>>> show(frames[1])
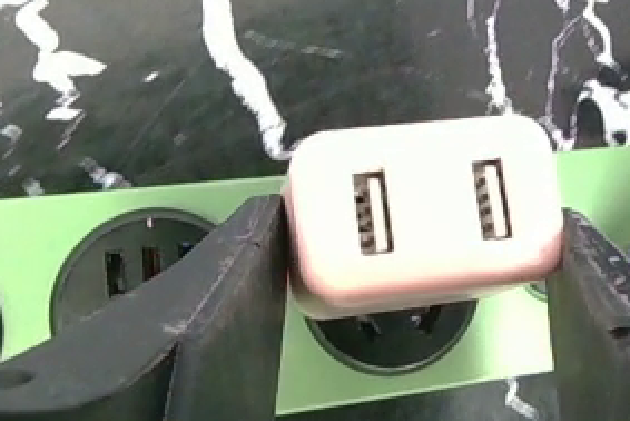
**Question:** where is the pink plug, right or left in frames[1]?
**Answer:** Right

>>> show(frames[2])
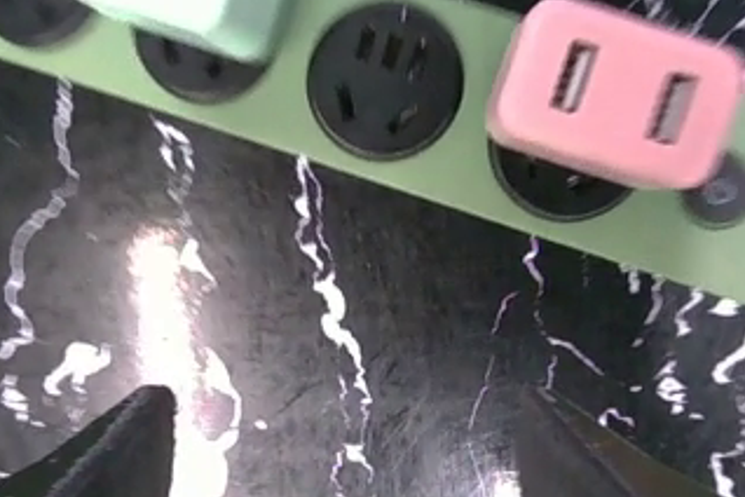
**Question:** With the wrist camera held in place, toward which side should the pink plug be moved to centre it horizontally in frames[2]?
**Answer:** Left

